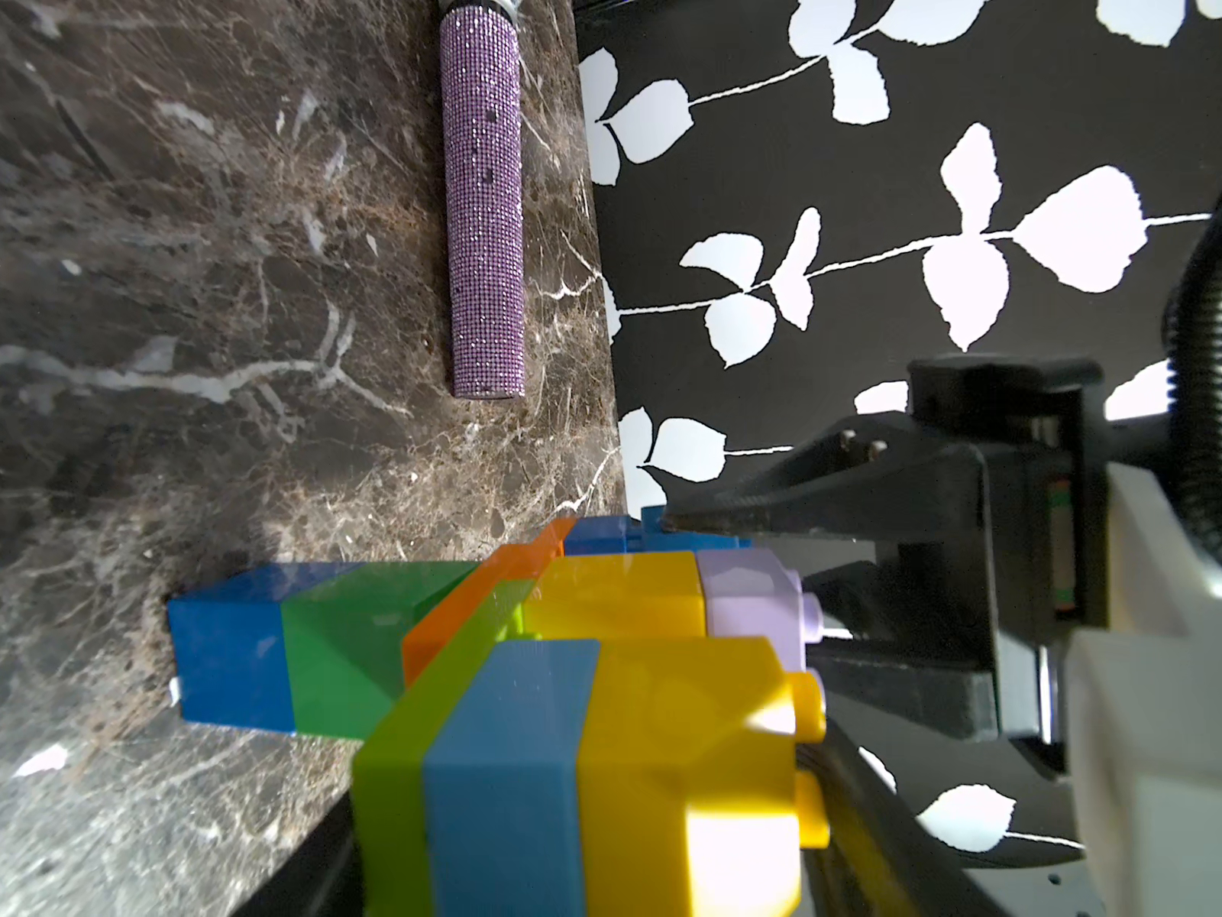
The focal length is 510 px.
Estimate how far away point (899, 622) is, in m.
0.150
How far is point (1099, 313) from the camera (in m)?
0.505
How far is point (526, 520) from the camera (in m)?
0.343
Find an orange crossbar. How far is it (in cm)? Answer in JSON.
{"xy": [518, 562], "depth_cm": 12.6}
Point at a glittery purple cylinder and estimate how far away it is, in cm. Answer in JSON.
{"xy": [476, 33], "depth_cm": 25.6}
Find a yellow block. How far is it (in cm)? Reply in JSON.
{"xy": [604, 597], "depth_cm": 10.6}
